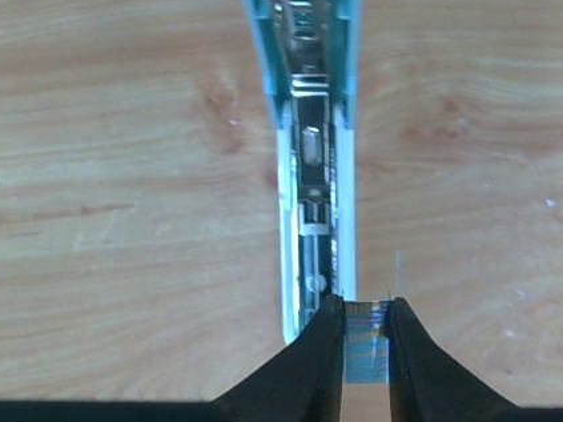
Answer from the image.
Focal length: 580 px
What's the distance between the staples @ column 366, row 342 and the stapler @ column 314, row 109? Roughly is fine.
83 mm.
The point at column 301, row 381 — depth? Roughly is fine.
87 mm.
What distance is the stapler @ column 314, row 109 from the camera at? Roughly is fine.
191 mm.
